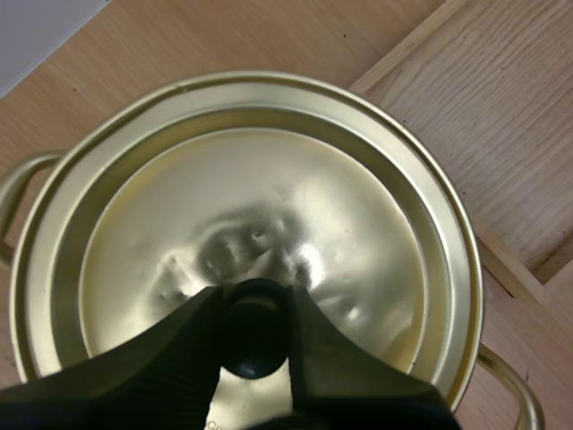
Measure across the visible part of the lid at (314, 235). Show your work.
True size ≈ 16.7 cm
Opposite edges: (29, 216), (474, 247)
Size in the image = √((474 - 29)² + (247 - 216)²) = 446 px
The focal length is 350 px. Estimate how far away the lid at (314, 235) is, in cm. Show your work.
Distance = focal length × true size / size in the image = 350 × 16.7 / 446 = 13.1 cm
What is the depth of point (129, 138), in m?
0.13
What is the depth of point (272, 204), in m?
0.14
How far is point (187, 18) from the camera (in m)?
0.22
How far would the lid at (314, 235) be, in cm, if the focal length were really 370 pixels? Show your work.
Distance = focal length × true size / size in the image = 370 × 16.7 / 446 = 13.9 cm
